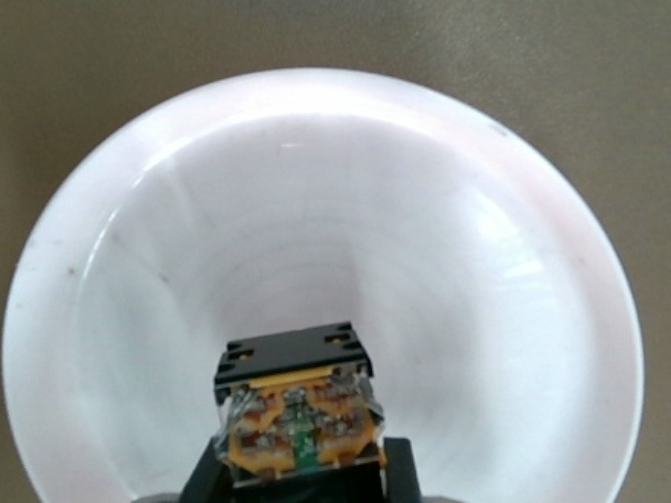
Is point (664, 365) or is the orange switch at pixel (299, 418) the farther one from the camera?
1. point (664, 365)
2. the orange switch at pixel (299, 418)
1.

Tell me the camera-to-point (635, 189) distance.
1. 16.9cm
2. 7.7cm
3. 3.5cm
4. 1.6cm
1.

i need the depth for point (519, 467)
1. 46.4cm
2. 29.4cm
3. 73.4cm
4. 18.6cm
4.

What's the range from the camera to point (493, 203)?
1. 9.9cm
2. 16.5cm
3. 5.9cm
2.

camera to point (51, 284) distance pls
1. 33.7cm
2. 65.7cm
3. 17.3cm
3.

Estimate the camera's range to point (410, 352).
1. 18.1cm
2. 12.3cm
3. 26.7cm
1.

